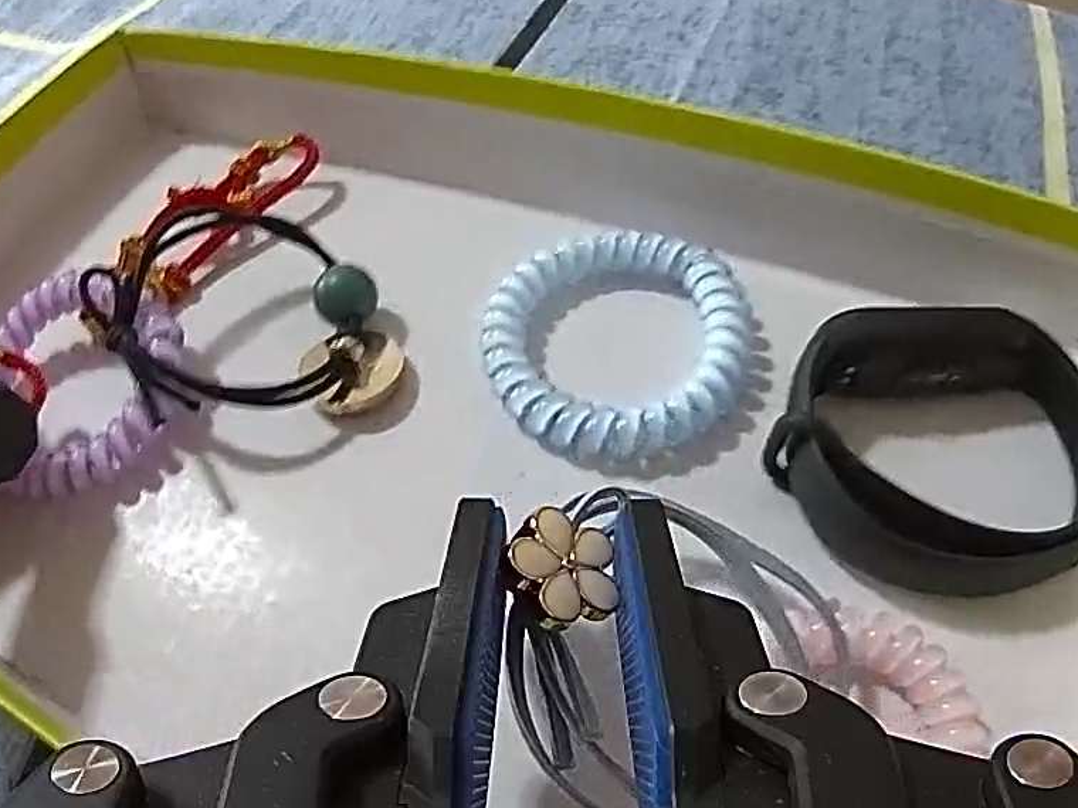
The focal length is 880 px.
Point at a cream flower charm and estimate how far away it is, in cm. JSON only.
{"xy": [560, 563], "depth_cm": 11.1}
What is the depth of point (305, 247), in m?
0.18
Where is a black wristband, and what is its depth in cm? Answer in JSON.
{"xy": [931, 352], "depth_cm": 14.8}
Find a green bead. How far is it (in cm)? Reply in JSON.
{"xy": [341, 295], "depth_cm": 16.8}
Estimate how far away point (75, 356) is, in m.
0.17
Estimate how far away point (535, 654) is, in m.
0.12
